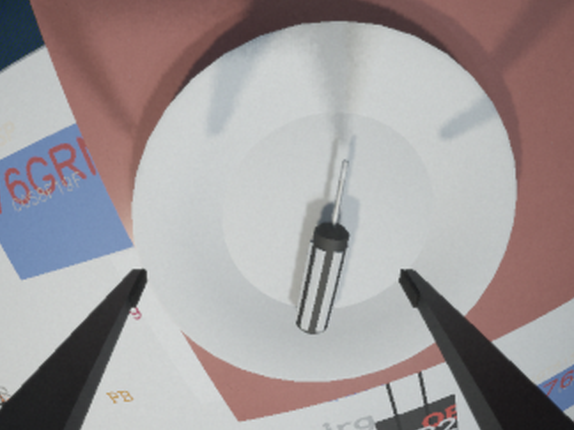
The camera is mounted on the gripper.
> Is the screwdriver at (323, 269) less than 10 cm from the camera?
nope
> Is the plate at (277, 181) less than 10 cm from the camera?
nope
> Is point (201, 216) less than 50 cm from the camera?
yep
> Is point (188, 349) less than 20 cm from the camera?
nope
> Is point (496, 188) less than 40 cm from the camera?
yep
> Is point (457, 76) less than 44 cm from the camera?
yep
